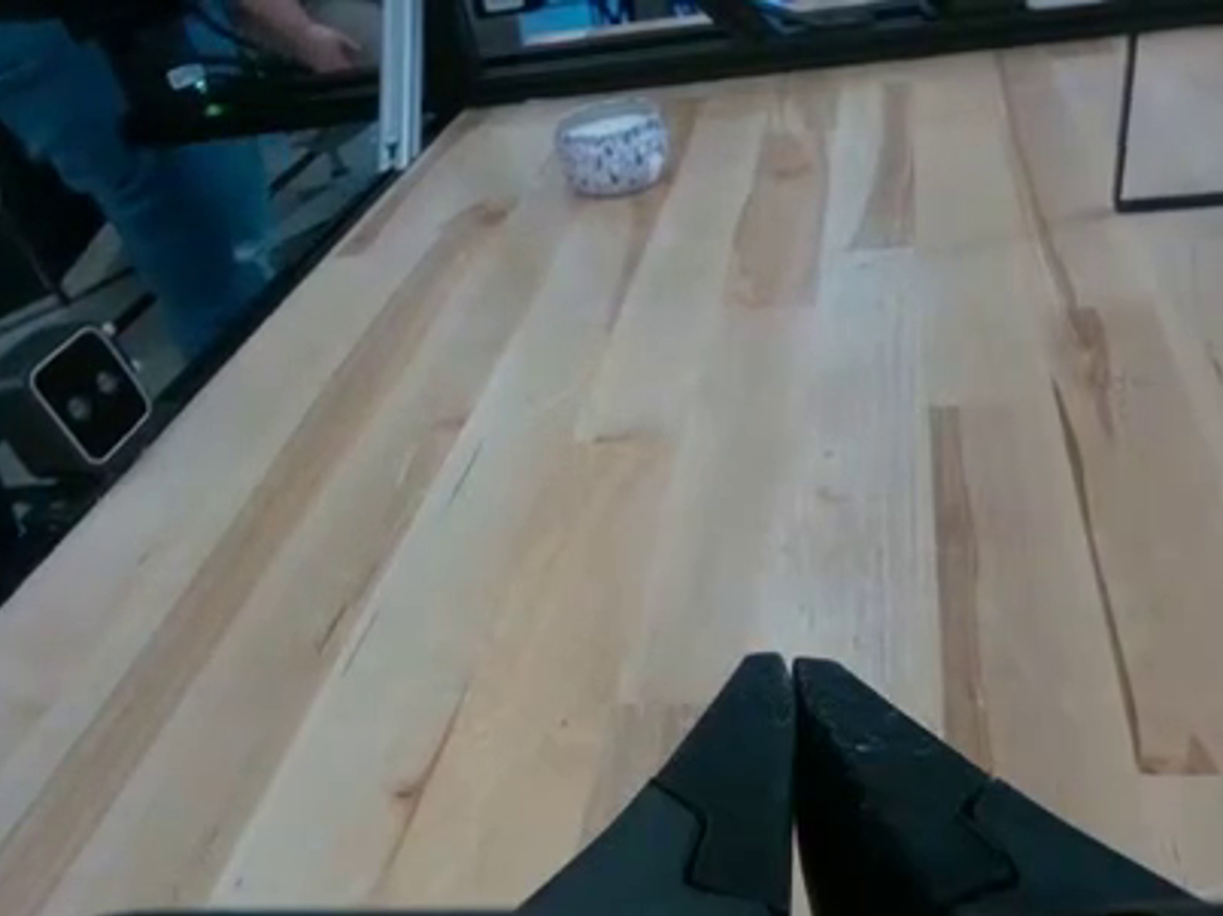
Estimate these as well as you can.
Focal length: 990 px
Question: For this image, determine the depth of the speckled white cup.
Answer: 52.9 cm

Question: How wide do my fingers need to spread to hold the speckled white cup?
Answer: 6.1 cm

